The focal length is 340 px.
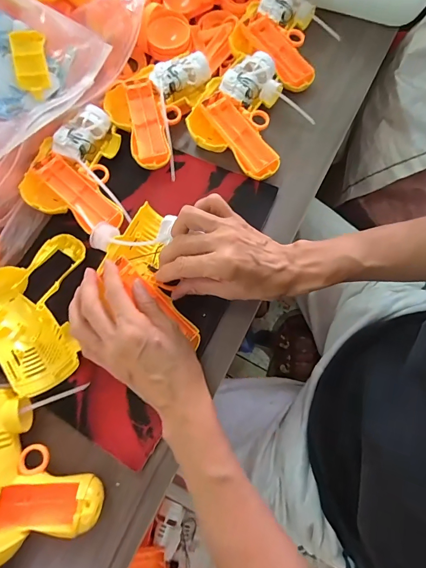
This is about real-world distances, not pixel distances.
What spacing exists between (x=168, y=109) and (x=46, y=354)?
31.3 centimetres

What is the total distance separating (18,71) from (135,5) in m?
0.166

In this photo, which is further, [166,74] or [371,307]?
[371,307]

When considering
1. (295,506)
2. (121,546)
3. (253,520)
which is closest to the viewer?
(253,520)

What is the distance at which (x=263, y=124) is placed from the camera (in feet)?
1.274

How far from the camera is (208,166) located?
402 millimetres

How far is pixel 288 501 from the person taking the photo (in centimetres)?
41.2

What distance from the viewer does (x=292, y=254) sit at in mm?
315

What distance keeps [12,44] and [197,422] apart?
0.430 meters

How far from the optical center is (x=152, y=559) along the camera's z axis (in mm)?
498

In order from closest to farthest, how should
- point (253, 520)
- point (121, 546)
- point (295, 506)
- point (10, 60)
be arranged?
point (253, 520), point (121, 546), point (10, 60), point (295, 506)

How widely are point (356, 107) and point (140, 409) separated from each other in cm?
44.9

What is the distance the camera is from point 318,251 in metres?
0.318

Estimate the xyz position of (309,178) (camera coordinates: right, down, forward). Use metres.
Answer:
(0.117, -0.128, 0.395)

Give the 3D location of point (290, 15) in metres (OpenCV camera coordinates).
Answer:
(0.101, -0.353, 0.415)

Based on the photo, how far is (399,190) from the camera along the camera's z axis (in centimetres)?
51.3

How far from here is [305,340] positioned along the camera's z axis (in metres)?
0.538

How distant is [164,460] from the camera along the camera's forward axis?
13.15 inches

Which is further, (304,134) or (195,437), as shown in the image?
(304,134)

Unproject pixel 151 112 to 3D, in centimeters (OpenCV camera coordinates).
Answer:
(-7.6, -21.2, 40.2)

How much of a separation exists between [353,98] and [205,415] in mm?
431

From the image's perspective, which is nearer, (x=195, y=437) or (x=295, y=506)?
(x=195, y=437)

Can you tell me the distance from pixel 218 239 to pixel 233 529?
22.1cm
